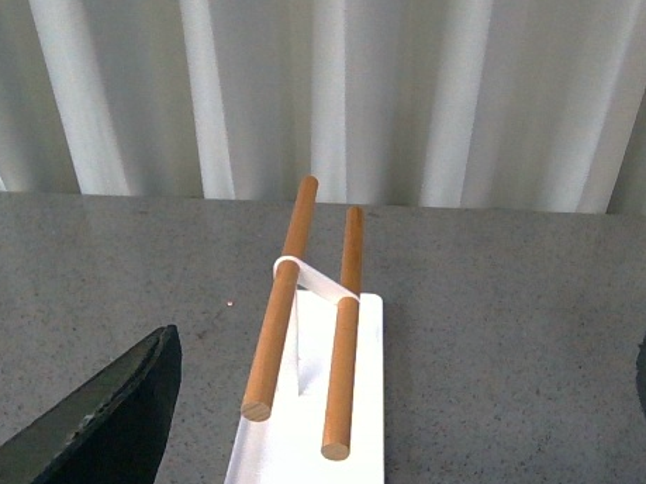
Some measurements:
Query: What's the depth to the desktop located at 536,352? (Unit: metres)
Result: 0.486m.
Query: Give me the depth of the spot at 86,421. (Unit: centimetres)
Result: 7.5cm.
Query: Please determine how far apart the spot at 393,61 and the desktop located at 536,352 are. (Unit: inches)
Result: 13.3in.
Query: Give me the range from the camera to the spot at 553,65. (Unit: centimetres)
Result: 61.6cm.
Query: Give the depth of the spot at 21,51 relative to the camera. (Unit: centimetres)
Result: 64.9cm.
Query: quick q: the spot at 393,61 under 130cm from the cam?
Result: Yes.
